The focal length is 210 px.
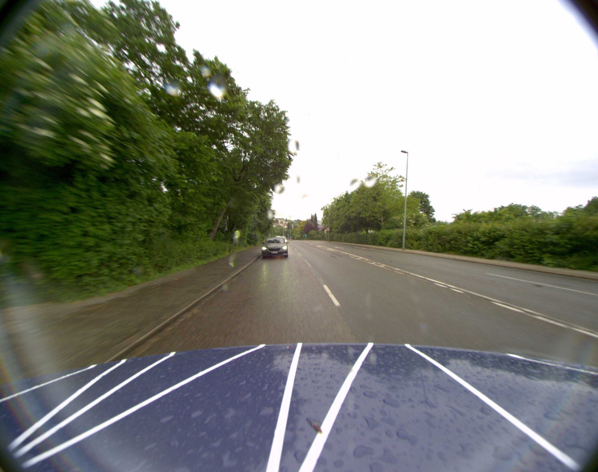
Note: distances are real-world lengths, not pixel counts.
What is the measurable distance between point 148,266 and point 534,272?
1580cm

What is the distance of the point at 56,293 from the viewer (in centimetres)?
423

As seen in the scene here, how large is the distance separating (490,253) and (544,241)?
132 inches

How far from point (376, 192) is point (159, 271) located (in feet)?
120

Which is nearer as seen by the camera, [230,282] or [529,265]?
[230,282]

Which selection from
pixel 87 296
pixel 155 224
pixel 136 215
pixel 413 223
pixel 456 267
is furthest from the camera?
pixel 413 223

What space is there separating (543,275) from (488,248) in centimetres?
601

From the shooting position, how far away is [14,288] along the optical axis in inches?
155

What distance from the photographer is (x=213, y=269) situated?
9.67 metres

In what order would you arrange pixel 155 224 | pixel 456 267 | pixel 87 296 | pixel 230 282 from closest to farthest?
1. pixel 87 296
2. pixel 155 224
3. pixel 230 282
4. pixel 456 267

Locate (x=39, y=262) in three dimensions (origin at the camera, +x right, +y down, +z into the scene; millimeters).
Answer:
(-4842, 449, 3900)

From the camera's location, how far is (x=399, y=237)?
2557 cm

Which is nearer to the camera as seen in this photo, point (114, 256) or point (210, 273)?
point (114, 256)

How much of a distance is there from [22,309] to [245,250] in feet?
57.2

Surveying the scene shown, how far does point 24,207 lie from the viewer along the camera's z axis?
3517 mm

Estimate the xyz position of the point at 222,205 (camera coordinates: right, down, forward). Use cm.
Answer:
(-426, -182, 1151)

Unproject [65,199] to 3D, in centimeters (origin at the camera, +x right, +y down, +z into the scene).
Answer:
(-422, -71, 378)

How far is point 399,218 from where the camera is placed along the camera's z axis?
30.8 metres

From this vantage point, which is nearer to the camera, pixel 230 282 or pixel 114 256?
pixel 114 256

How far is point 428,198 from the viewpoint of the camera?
5410 centimetres

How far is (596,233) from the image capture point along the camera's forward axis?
908cm

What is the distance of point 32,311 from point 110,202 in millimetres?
2485

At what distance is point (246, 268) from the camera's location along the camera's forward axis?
1071 centimetres
